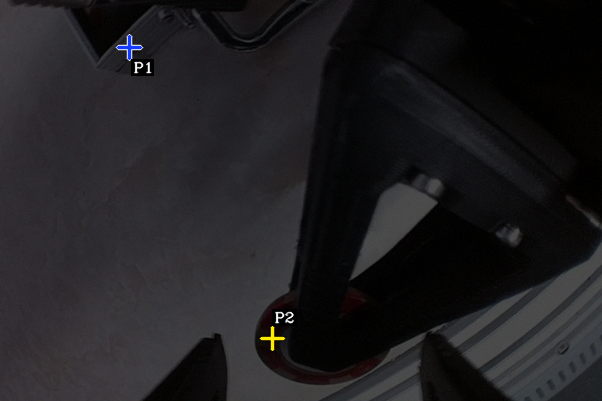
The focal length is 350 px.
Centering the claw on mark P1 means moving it 0.089 m to the left and 0.082 m up.
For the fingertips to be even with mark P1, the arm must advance 0.091 m.
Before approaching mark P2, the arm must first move 0.013 m to the left and 0.013 m up.
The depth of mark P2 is 0.085 m.
